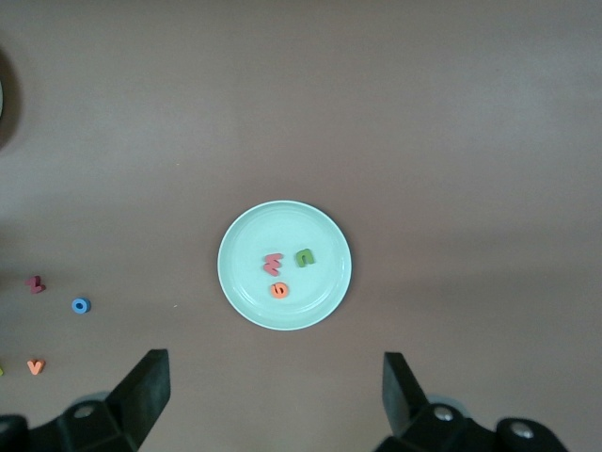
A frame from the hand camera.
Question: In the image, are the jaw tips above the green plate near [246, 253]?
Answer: No.

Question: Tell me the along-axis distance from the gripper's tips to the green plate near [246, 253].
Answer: 15.3 inches forward.

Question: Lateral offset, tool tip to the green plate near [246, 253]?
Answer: Best guess: 2.8 inches to the left.

